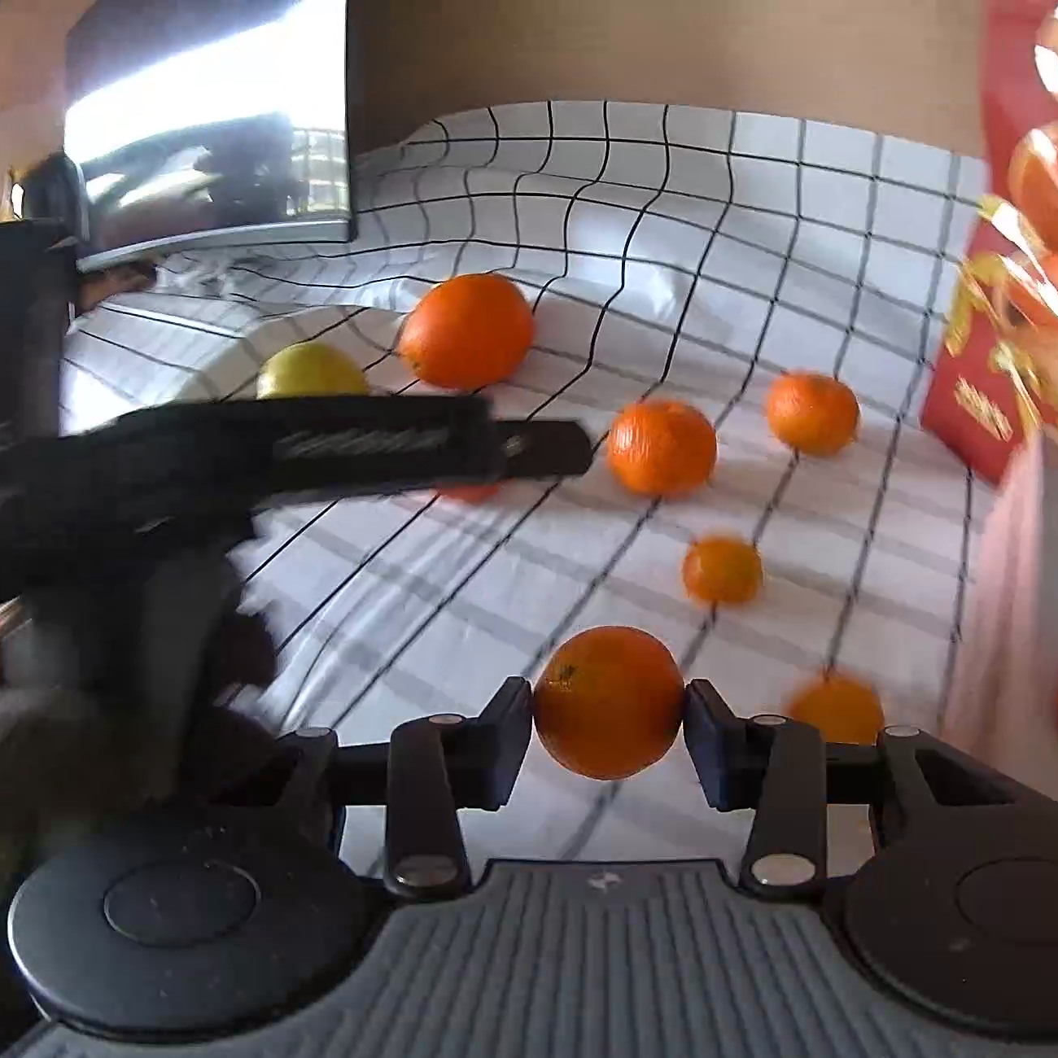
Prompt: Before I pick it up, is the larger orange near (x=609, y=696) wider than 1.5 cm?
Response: Yes

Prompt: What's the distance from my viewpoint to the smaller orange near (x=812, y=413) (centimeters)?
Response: Close to 27.5 cm.

